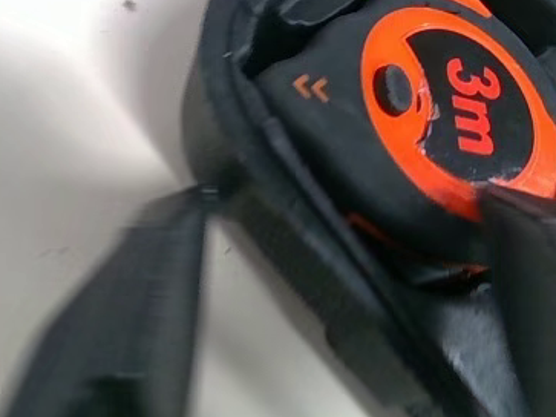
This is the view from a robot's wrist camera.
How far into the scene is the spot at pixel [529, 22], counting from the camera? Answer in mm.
134
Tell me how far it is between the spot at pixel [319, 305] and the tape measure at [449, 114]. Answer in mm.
41
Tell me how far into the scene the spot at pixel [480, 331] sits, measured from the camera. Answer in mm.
102
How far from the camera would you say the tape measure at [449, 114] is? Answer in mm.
107
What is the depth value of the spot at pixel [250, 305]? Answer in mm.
111
